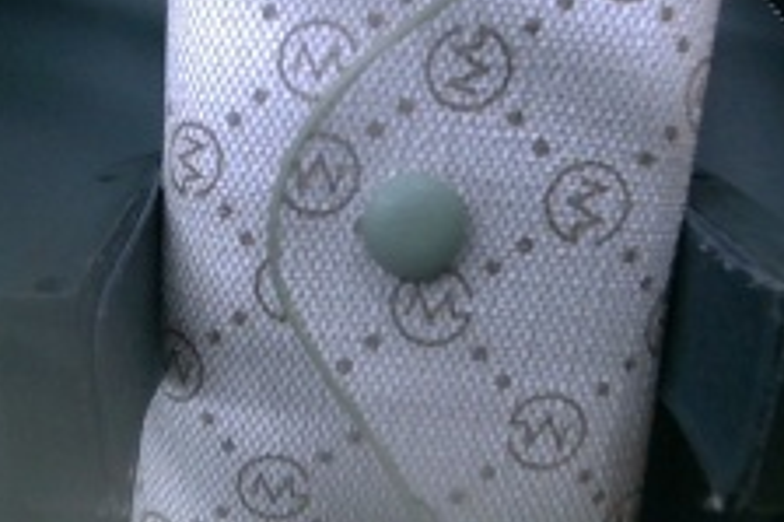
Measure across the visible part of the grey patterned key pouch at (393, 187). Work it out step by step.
True size ~ 5.4 cm
Opposite edges: (165, 173), (682, 206)
Size in pixels = sqrt((682 - 165)**2 + (206 - 173)**2) = 518 px
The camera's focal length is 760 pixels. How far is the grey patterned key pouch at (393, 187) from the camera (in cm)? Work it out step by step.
Depth = focal length * true size / size in pixels = 760 * 5.4 / 518 = 7.9 cm
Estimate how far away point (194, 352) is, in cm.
8.3
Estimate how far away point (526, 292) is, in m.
0.077
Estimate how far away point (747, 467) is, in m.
0.070
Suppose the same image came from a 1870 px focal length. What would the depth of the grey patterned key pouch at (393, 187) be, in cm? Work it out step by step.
Depth = focal length * true size / size in pixels = 1870 * 5.4 / 518 = 19.5 cm
